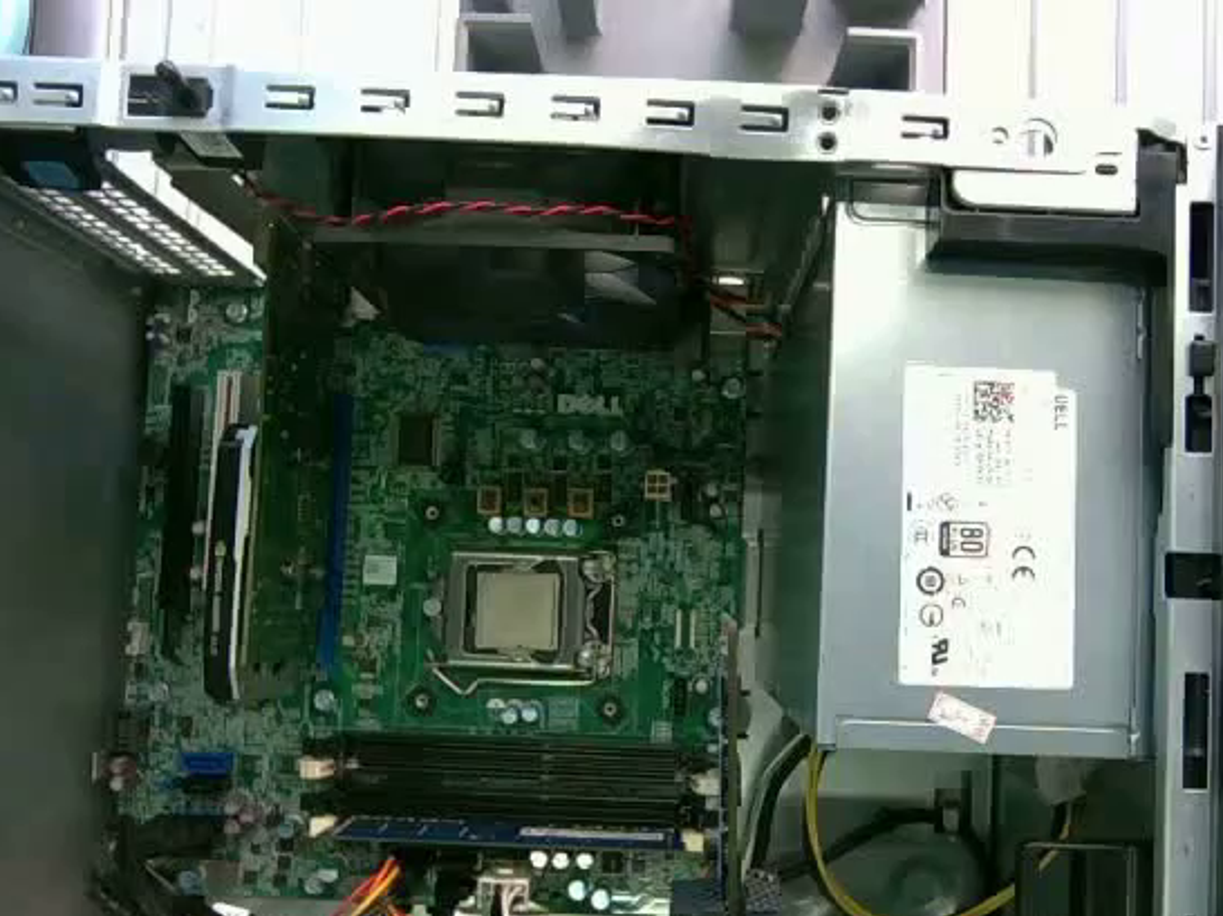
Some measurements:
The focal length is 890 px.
[request] In this image, is the CPU socket narrower than 2.7 cm?
[reply] No
